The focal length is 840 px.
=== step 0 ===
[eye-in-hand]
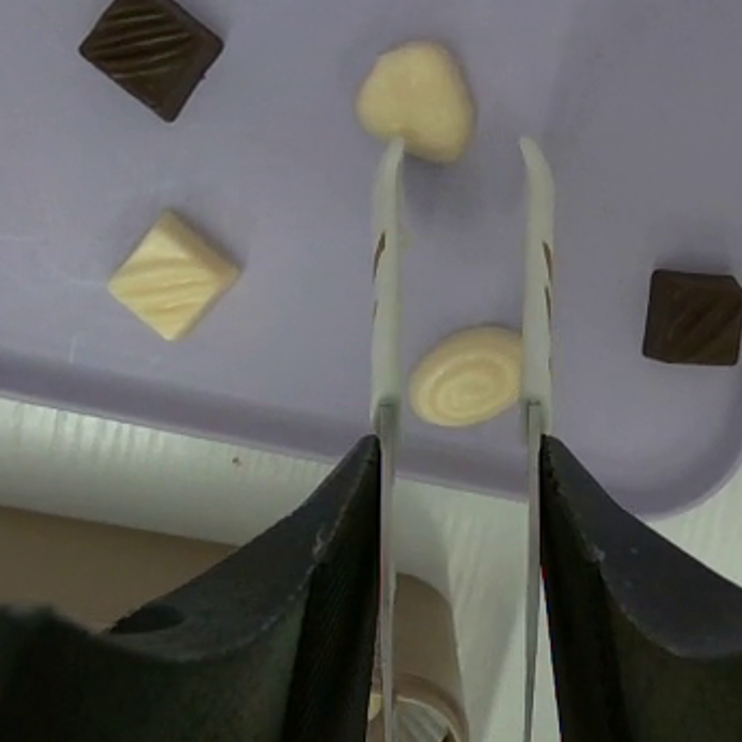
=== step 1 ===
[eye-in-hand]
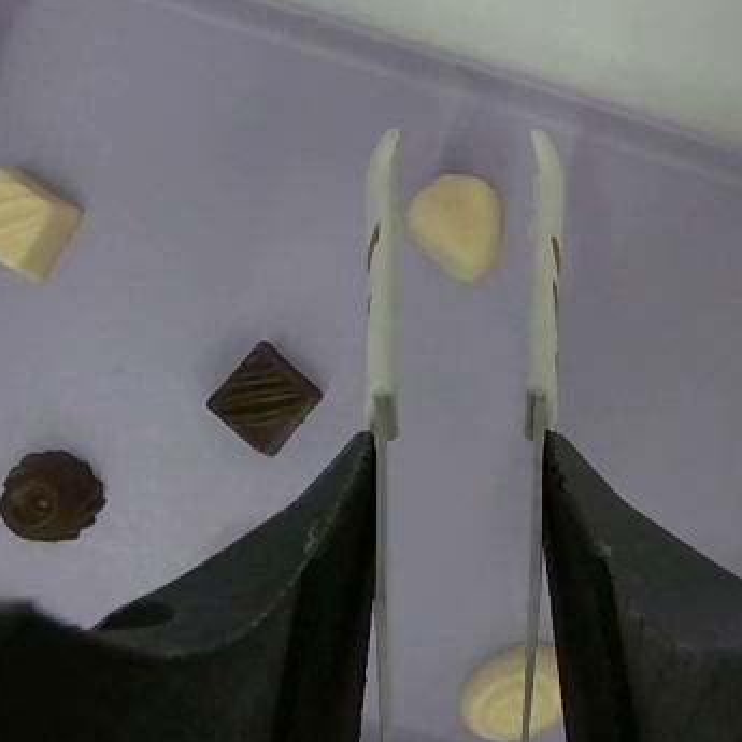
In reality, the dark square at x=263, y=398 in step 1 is 2.5 centimeters wide.
